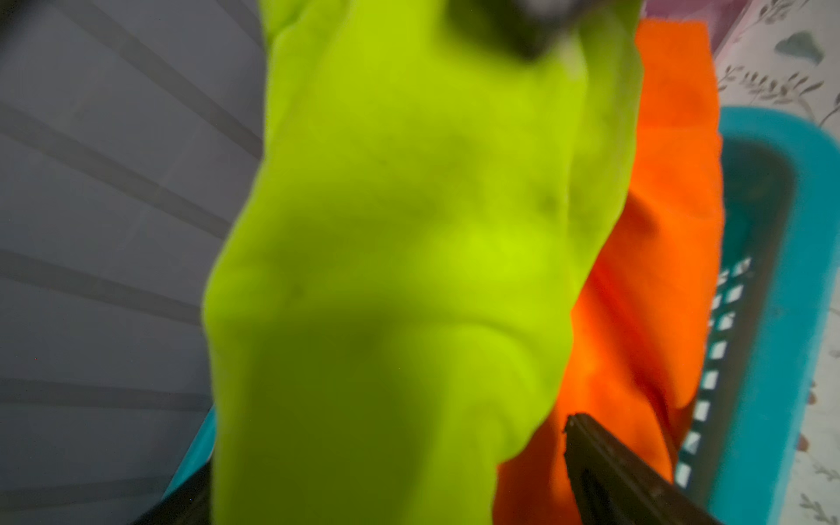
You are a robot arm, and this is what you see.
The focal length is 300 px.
Hand cam up/down from the tool axis for the fabric seen at 640,314: up
the fabric seen at 640,314 lateral displacement from the gripper axis: right: 6.8 centimeters
